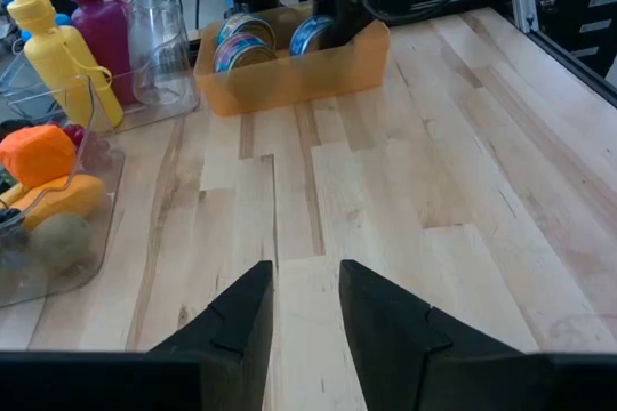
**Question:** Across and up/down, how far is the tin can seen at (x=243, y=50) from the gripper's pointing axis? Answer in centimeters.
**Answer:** The alignment correction needed for the tin can seen at (x=243, y=50) in the end effector's frame is 5.0 cm to the left and 8.5 cm up.

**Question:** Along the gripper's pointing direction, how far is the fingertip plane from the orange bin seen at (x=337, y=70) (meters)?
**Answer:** I'd say 0.407 m.

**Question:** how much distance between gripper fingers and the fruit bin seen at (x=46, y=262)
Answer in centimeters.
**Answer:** I estimate 31.7 cm.

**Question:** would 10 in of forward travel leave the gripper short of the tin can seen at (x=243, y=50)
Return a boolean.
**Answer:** true

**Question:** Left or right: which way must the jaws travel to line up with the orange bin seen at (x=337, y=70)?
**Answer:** Going by the photo, right.

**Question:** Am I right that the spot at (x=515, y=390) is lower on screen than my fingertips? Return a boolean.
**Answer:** True.

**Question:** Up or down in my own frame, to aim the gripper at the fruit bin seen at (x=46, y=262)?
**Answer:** In the gripper's frame, the vertical direction toward the fruit bin seen at (x=46, y=262) is down.

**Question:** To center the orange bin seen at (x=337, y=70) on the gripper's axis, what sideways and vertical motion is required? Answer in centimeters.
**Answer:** Move 6.9 cm to the right and 6.1 cm up.

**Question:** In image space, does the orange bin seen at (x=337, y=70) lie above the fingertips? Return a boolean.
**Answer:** True.

